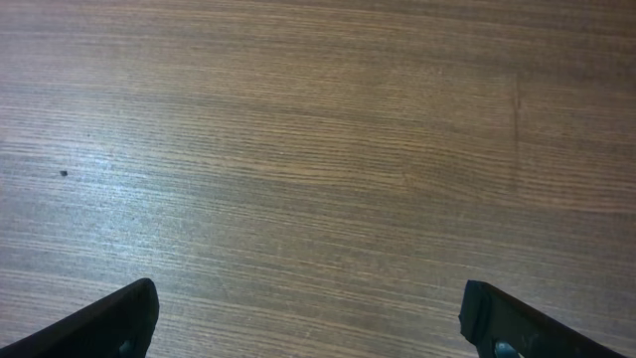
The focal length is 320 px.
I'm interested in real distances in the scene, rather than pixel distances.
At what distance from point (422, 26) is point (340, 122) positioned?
0.109 meters

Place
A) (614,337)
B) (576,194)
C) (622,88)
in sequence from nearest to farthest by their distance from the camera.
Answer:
(614,337) < (576,194) < (622,88)

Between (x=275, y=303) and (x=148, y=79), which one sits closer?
(x=275, y=303)

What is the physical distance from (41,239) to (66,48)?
0.158 metres

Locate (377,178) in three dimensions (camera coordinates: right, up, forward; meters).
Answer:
(0.043, 0.000, 0.223)

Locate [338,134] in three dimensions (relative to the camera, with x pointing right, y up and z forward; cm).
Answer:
(1.7, 3.1, 23.4)

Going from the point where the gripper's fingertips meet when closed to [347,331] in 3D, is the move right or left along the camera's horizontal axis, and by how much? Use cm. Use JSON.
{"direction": "right", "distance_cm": 2.0}

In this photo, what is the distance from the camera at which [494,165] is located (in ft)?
0.730

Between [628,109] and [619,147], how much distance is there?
0.032 m

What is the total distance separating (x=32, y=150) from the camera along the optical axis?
0.785 feet

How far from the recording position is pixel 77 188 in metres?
0.229

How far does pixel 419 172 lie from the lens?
22.3cm

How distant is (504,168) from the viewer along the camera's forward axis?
22.2 centimetres

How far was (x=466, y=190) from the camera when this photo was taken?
8.59 inches

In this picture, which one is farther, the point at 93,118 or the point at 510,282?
the point at 93,118

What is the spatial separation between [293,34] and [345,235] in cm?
16.6

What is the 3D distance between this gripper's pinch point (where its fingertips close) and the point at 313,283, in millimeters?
114

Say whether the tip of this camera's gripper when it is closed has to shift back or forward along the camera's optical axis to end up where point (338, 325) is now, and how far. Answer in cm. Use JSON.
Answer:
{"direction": "forward", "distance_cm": 10.2}

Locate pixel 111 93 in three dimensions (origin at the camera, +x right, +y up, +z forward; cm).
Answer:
(-15.9, 6.6, 25.1)

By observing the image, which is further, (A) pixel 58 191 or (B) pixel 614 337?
(A) pixel 58 191

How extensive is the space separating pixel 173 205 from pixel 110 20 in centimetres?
17.8

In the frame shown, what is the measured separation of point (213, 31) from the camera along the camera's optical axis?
264mm

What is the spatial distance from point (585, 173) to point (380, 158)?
0.461 feet

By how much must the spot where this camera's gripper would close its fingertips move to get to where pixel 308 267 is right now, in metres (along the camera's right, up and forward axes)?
(-0.004, -0.022, 0.113)

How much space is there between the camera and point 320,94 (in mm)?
244

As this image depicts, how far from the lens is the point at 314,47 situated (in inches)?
10.09

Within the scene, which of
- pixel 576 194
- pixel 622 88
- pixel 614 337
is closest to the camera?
pixel 614 337
